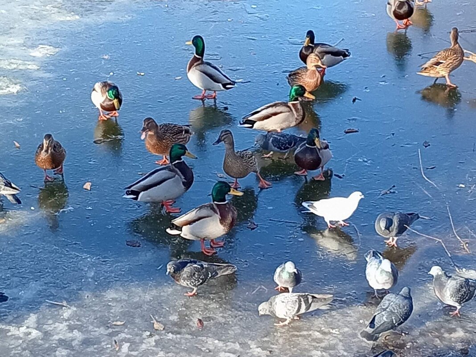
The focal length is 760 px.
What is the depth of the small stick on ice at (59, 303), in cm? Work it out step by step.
Edge pixels: (45, 301), (70, 306)
Real size ≈ 14.8 cm
Size in the image = √((70 - 45)² + (306 - 301)²) = 25 px
Distance = focal length · real size / size in the image = 760 · 14.8 / 25 = 449.9 cm
